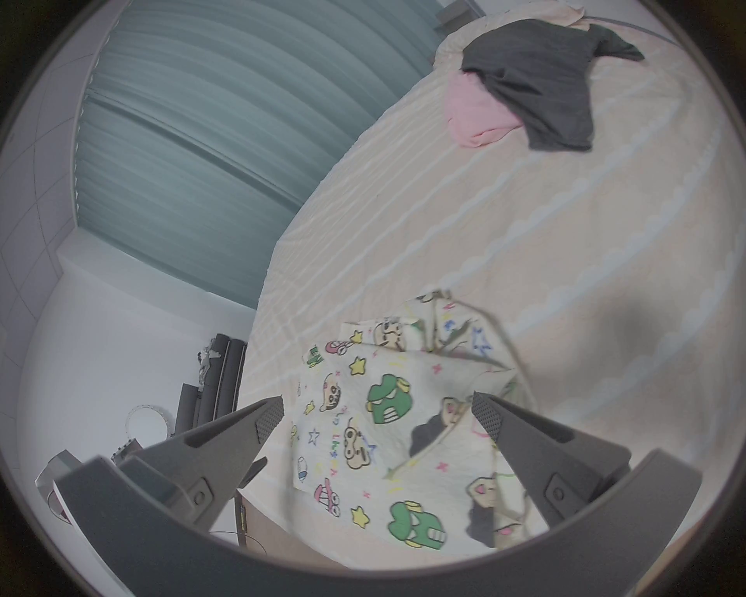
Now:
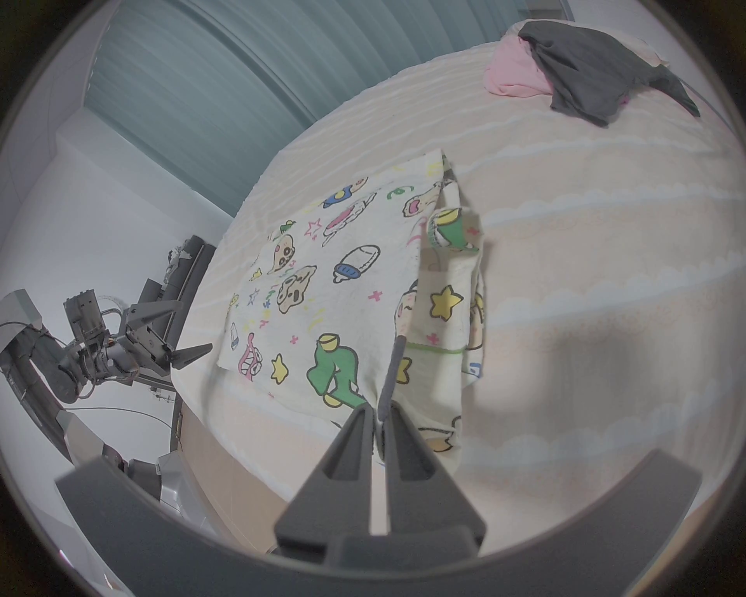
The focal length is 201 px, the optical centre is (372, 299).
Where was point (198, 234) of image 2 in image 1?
[222, 331]
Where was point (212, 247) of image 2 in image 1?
[239, 342]
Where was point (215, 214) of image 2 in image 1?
[233, 309]
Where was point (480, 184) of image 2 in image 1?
[501, 280]
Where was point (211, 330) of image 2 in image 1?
[273, 444]
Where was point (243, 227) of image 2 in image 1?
[269, 331]
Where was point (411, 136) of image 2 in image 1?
[408, 223]
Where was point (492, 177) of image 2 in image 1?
[510, 268]
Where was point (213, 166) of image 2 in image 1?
[220, 267]
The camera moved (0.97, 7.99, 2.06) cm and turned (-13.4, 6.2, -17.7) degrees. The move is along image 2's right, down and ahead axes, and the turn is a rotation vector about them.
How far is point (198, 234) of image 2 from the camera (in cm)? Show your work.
Match in image 1: (222, 331)
Lens distortion: too large to triangulate
Estimated depth ≈ 166.4 cm
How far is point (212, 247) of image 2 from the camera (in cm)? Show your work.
Match in image 1: (239, 342)
Lens distortion: too large to triangulate
Estimated depth ≈ 181.1 cm
